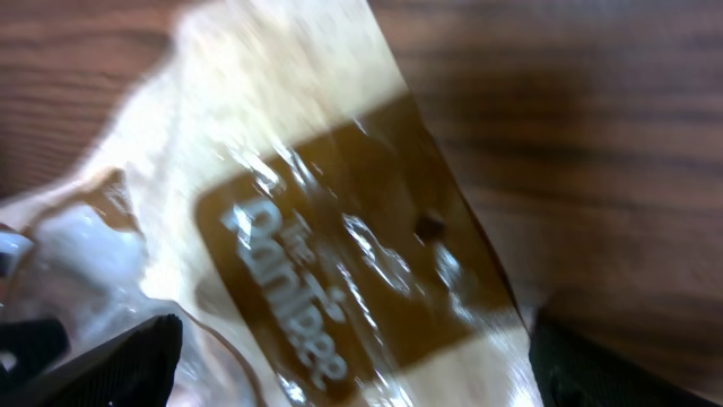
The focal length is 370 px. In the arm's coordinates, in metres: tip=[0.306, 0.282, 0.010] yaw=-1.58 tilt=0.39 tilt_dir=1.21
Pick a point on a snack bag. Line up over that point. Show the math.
Snack bag: at (260, 209)
Going straight down, the gripper lands at: (374, 309)
Error right in the picture ≈ -0.036 m
Error up in the picture ≈ 0.026 m
Picture right, in the arm's axes = (cos(yaw), sin(yaw)) = (cos(-1.58), sin(-1.58)) = (-0.009, -1.000)
Picture up, in the arm's axes = (-sin(yaw), cos(yaw)) = (1.000, -0.009)
Move = error right × picture right + error up × picture up = -0.036 × (-0.009, -1.000) + 0.026 × (1.000, -0.009) = (0.026, 0.036) m
Goal = tip + move = (0.306, 0.282) + (0.026, 0.036) = (0.332, 0.318) m
Length of the move = √(0.026² + 0.036²) = 0.044 m
Lined up already (within 0.02 m)? 0.044 ≥ 0.02, so no
